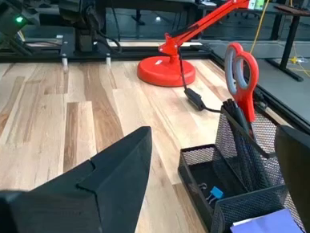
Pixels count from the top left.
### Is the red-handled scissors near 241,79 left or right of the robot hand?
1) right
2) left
1

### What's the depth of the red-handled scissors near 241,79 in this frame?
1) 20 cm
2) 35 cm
2

